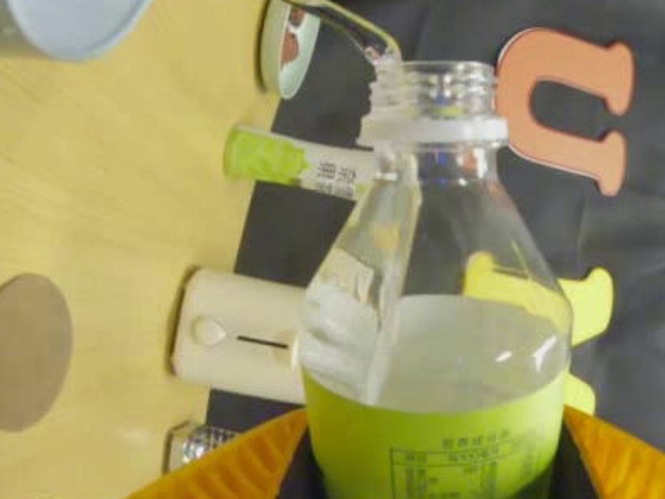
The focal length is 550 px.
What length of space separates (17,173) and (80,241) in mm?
114

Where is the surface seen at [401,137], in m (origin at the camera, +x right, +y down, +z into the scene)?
(0.014, -0.026, 0.107)

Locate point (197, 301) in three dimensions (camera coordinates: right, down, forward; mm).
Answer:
(-141, 63, 550)

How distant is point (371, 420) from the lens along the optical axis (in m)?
0.105

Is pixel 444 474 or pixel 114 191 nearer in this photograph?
pixel 444 474

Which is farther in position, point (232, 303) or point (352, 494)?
point (232, 303)

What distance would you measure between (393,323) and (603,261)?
85.9 centimetres

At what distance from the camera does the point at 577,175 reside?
853mm

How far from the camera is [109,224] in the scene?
0.436m

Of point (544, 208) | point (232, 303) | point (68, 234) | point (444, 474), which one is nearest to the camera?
point (444, 474)

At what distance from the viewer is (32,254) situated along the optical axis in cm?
32.5

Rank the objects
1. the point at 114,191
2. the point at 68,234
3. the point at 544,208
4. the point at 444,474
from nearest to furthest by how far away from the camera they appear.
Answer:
the point at 444,474, the point at 68,234, the point at 114,191, the point at 544,208

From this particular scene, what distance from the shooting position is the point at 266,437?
0.435ft

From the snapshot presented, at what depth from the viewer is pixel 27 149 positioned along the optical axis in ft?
0.944

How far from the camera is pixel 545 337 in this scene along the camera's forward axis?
0.104m

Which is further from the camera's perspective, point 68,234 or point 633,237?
point 633,237

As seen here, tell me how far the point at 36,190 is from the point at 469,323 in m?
0.309

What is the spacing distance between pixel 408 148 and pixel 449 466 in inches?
2.96

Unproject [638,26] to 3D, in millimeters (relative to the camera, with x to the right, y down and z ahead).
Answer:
(607, -516, 887)

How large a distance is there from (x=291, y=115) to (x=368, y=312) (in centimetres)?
77.8

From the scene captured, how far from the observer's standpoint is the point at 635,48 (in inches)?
34.72

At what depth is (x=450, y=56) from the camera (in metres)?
0.860

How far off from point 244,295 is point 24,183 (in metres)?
0.280
